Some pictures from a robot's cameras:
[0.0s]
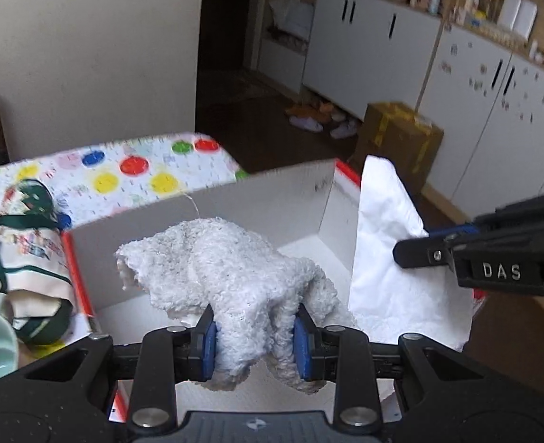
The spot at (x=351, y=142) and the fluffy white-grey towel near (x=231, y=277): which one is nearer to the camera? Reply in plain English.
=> The nearer one is the fluffy white-grey towel near (x=231, y=277).
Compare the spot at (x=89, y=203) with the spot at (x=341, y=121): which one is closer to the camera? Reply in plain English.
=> The spot at (x=89, y=203).
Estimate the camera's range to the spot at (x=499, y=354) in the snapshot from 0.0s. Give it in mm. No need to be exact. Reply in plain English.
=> The spot at (x=499, y=354) in the snapshot from 0.0s sits about 1161 mm away.
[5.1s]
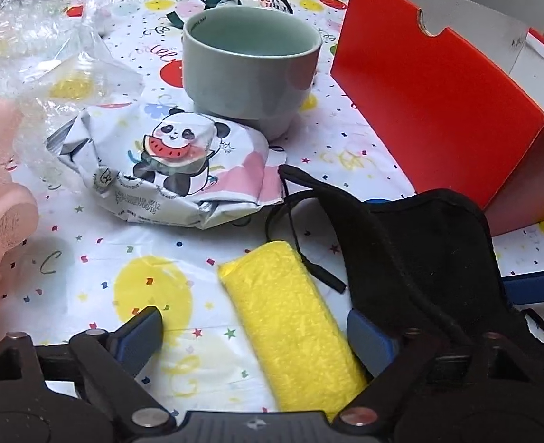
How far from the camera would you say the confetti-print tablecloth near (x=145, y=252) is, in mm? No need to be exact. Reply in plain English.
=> Around 176 mm.
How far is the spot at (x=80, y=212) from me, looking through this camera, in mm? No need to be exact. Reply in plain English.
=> It's 184 mm away.
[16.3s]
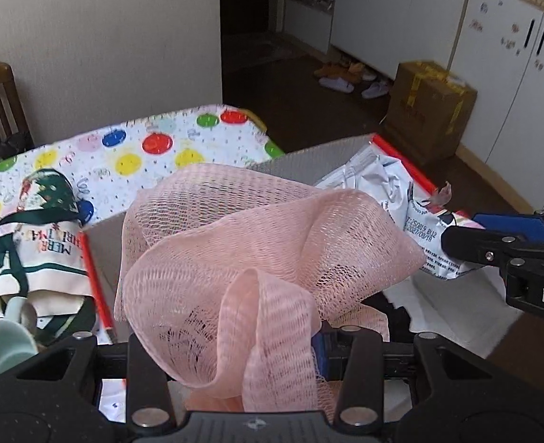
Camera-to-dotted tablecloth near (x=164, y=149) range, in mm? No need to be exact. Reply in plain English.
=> I'd estimate 468 mm.
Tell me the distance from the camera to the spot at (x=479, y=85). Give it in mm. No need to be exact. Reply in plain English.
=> 1470 mm from the camera.
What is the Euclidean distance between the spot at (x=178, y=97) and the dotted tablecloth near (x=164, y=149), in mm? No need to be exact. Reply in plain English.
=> Looks like 881 mm.
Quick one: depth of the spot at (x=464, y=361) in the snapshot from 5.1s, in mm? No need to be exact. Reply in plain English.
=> Close to 78 mm.
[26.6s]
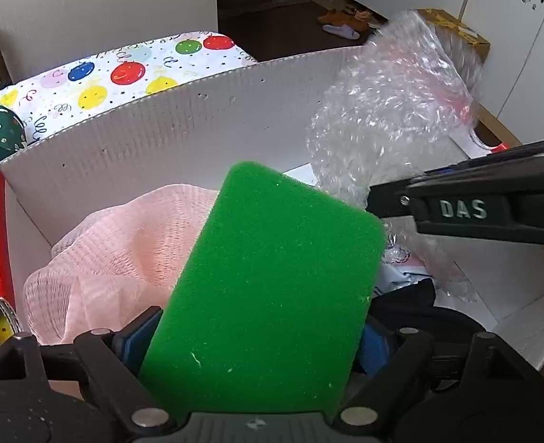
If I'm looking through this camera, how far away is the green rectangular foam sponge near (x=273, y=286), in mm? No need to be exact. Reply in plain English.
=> 112 mm, roughly.
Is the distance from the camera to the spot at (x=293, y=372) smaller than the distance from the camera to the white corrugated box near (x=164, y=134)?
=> yep
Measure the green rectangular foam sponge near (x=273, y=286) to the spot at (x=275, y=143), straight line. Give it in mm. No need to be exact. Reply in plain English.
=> Looks like 170 mm.
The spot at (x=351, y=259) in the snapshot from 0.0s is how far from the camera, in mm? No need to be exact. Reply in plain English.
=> It's 392 mm away.
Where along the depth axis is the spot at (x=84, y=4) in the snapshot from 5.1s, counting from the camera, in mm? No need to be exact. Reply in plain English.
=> That's 303 mm.
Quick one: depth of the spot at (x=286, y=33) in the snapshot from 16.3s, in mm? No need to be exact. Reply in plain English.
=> 2732 mm.
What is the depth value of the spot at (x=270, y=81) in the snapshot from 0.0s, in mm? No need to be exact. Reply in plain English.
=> Maybe 2851 mm.
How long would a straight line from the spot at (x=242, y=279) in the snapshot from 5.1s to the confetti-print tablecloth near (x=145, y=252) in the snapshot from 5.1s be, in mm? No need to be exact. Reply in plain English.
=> I'd say 55 mm.
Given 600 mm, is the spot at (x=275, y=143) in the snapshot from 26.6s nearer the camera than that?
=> yep
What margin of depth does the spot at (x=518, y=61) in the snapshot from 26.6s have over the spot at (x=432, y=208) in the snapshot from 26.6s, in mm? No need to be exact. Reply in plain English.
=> The gap is 1100 mm.
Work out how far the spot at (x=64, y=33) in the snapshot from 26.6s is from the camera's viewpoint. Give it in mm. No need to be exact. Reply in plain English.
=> That's 861 mm.
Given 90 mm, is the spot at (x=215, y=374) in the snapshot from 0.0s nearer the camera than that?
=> nope
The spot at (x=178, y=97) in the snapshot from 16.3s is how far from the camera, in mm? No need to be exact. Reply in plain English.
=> I'd estimate 1245 mm.
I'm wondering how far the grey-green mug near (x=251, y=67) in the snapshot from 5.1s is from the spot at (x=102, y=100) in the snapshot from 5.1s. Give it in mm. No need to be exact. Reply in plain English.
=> ~143 mm
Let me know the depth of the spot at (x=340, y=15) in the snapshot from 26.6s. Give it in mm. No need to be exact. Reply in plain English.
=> I'd estimate 2024 mm.
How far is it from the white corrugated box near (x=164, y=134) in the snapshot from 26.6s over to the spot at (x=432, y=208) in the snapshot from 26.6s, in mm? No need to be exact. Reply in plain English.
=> Somewhere around 159 mm.
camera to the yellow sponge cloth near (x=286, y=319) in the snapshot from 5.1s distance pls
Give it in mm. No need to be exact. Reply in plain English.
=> Depth: 149 mm.
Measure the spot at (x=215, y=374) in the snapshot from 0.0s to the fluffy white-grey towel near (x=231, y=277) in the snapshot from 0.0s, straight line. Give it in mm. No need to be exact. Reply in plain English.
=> I get 38 mm.
